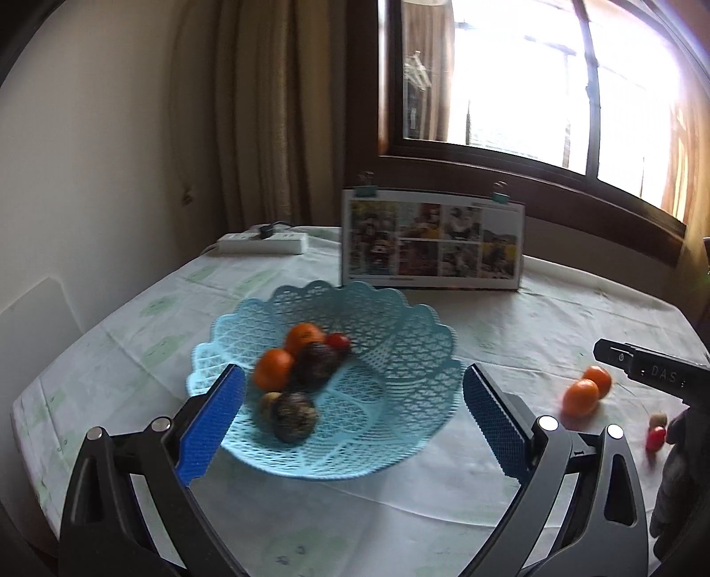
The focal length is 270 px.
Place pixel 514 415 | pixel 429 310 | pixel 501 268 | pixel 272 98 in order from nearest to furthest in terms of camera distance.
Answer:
pixel 514 415
pixel 429 310
pixel 501 268
pixel 272 98

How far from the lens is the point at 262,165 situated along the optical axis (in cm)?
72.3

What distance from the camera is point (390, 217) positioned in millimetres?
374

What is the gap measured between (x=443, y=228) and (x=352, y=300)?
0.609 ft

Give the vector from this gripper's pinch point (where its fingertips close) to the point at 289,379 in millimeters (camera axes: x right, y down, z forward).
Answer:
(-53, 40, 86)

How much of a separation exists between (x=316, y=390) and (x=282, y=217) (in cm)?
64.7

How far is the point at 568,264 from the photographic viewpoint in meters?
0.630

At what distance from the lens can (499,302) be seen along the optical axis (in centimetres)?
36.3

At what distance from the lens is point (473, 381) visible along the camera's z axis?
9.9cm

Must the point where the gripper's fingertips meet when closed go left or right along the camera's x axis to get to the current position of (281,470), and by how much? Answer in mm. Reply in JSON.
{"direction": "left", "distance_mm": 39}

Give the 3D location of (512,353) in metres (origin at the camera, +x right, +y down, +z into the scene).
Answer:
(0.183, 0.072, 0.267)

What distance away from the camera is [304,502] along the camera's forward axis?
14.3cm

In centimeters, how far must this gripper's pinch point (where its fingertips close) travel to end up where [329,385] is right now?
11.8

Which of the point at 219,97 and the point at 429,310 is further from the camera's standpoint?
the point at 219,97

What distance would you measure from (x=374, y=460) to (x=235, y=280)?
0.355m

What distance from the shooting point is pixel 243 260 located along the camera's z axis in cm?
47.7

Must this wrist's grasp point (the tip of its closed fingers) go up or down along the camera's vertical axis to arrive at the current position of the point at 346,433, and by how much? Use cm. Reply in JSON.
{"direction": "down", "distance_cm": 7.7}

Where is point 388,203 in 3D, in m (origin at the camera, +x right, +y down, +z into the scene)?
(0.051, -0.124, 0.369)

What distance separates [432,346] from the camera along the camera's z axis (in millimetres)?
230

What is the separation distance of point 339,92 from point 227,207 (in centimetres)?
51.3

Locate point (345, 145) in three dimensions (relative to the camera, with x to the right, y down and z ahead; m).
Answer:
(-0.023, -0.460, 0.774)

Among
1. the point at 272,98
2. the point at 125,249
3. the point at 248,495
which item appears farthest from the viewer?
the point at 272,98

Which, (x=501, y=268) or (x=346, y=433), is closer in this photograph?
(x=346, y=433)

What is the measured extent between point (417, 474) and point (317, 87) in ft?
2.782

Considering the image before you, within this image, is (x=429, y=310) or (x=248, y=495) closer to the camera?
(x=248, y=495)

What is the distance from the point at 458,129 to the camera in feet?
2.822

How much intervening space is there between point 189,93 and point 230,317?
2.585 feet
